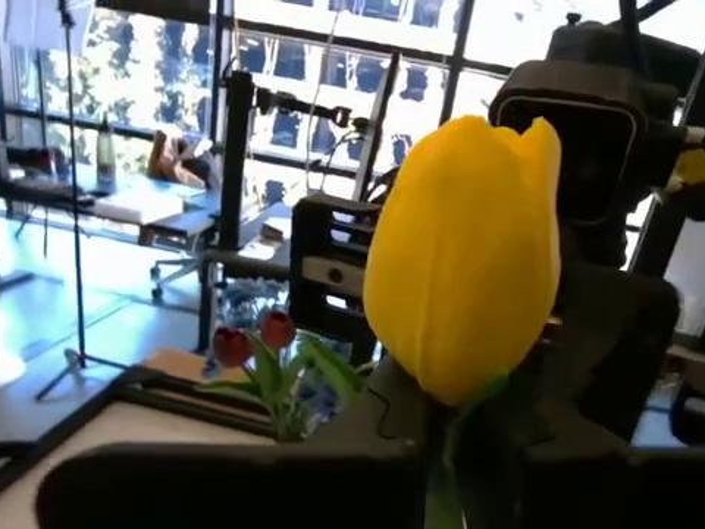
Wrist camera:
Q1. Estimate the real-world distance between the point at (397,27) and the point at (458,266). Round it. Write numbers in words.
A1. Three hundred nine centimetres.

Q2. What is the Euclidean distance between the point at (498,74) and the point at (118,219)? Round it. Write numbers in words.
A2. Two hundred eighteen centimetres.

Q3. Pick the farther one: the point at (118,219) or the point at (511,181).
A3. The point at (118,219).

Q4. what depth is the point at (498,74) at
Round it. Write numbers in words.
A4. Two hundred seventy-six centimetres.

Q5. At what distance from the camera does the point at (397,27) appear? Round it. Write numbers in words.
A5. Two hundred eighty-two centimetres.

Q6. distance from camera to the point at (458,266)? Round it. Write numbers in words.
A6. Seven centimetres.

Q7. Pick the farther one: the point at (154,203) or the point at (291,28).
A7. The point at (291,28).

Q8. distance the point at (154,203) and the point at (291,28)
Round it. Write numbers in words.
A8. One hundred fifty-seven centimetres.

